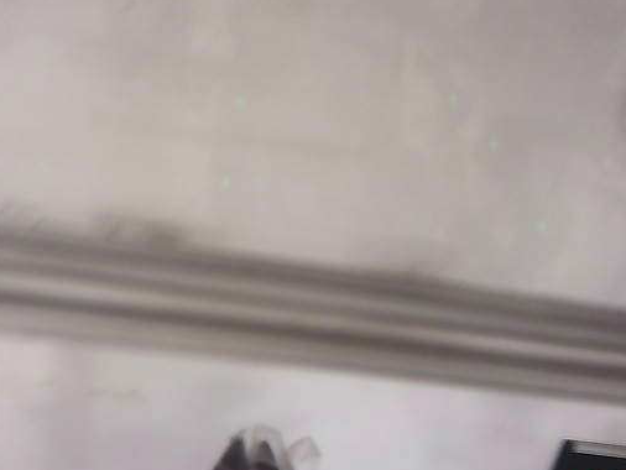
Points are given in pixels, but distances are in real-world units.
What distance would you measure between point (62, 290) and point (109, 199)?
0.231 feet

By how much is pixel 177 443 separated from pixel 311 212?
0.214 metres

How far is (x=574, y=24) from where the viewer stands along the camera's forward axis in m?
0.381

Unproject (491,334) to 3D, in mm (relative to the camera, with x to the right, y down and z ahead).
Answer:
(142, 79, 451)

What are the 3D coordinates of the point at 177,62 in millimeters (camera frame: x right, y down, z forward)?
(-89, -114, 369)

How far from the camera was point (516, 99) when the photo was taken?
39.7 centimetres

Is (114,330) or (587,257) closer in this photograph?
(114,330)

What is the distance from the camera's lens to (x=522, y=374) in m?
0.434

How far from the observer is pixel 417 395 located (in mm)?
442

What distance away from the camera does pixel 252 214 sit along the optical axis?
41.3 centimetres

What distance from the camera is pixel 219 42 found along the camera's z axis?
36.7 centimetres

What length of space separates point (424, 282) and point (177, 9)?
0.875 feet

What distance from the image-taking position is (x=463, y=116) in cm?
39.9

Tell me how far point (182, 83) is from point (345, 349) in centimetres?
22.5

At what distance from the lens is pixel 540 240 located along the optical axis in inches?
17.31

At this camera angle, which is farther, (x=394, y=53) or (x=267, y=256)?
(x=267, y=256)

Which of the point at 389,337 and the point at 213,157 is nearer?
the point at 213,157

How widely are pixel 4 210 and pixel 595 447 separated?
0.496 meters

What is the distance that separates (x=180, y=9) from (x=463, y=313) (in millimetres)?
305

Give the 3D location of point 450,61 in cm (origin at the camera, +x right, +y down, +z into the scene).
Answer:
(9.4, -11.8, 38.4)

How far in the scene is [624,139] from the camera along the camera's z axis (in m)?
0.413
